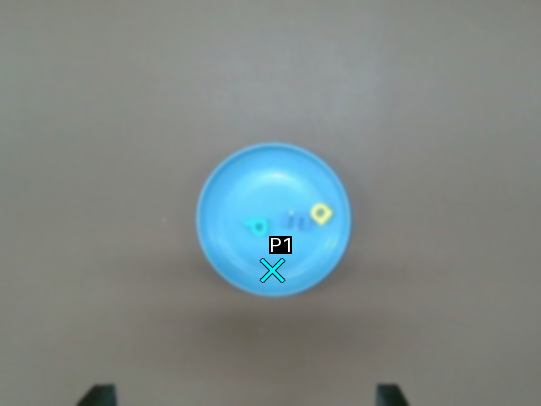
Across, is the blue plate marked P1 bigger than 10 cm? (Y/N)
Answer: Y
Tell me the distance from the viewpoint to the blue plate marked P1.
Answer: 58.8 cm
